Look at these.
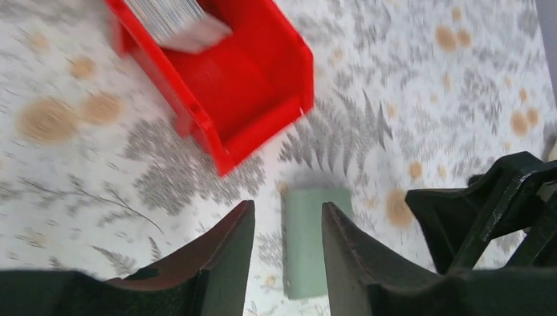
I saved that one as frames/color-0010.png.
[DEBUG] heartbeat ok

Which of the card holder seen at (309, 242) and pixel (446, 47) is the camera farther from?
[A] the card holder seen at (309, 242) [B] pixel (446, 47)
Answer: [B] pixel (446, 47)
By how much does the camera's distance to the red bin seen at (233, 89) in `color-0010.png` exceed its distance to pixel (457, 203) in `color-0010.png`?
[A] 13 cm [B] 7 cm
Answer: [A] 13 cm
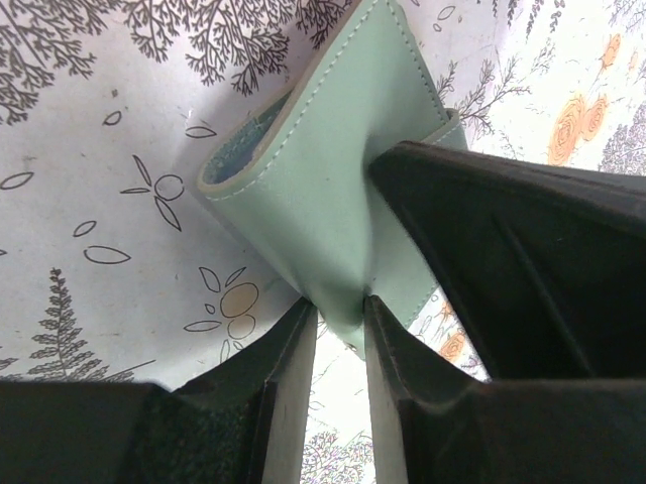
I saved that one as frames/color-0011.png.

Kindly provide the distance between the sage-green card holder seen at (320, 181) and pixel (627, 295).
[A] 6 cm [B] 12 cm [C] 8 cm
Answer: [C] 8 cm
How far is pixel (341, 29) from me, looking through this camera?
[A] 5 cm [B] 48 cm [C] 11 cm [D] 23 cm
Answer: [C] 11 cm
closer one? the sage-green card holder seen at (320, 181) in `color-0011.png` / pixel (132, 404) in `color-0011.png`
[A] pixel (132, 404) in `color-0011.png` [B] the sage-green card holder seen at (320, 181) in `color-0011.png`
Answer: [A] pixel (132, 404) in `color-0011.png`
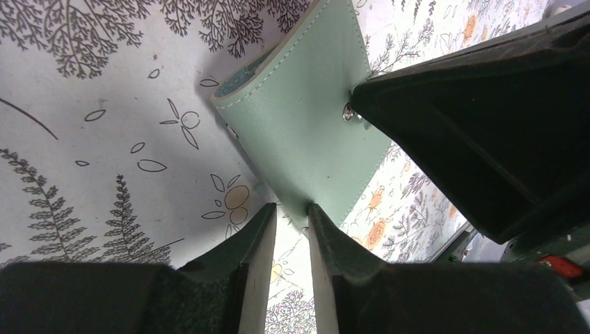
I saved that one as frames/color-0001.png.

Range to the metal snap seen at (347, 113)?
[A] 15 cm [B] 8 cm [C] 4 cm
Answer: [A] 15 cm
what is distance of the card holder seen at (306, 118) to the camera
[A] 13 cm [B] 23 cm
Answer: [A] 13 cm
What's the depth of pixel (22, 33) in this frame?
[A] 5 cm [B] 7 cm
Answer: [B] 7 cm
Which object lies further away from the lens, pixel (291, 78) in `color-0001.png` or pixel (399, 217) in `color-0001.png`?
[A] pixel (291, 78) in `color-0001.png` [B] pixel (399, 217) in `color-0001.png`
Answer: [B] pixel (399, 217) in `color-0001.png`
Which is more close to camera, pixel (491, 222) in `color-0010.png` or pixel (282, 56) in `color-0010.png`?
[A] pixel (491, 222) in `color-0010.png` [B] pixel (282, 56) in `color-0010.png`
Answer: [A] pixel (491, 222) in `color-0010.png`
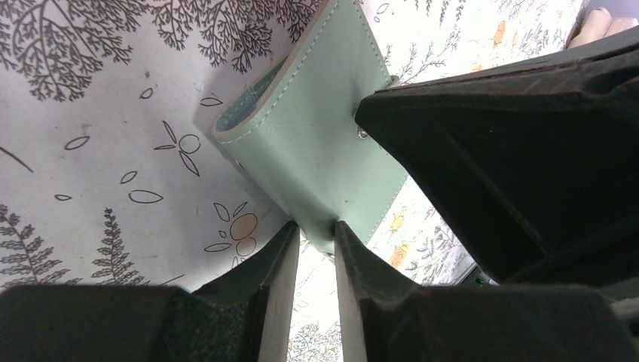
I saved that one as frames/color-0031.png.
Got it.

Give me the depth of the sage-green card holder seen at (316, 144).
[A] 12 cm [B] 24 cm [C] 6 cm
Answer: [A] 12 cm
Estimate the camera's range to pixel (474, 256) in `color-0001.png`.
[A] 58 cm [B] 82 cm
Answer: [A] 58 cm
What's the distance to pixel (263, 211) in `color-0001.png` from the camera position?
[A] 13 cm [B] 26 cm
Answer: [A] 13 cm
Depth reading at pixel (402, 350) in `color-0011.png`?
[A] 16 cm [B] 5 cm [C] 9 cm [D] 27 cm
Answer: [C] 9 cm
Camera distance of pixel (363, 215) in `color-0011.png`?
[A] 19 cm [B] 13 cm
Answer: [B] 13 cm
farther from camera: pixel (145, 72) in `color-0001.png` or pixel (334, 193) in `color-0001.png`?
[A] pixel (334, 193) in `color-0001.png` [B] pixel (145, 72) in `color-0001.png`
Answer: [A] pixel (334, 193) in `color-0001.png`
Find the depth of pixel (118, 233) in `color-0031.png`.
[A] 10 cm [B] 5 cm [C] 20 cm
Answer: [A] 10 cm
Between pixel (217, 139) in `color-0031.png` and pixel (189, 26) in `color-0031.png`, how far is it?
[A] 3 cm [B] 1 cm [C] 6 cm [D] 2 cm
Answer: [A] 3 cm
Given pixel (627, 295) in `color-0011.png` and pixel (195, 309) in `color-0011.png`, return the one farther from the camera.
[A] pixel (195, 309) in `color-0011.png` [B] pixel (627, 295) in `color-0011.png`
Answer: [A] pixel (195, 309) in `color-0011.png`
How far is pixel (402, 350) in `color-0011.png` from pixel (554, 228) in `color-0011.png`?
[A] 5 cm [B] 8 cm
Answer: [A] 5 cm
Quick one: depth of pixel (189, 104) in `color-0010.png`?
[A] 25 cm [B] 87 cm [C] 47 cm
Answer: [A] 25 cm
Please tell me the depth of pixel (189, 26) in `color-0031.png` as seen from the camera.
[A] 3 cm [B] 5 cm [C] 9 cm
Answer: [C] 9 cm
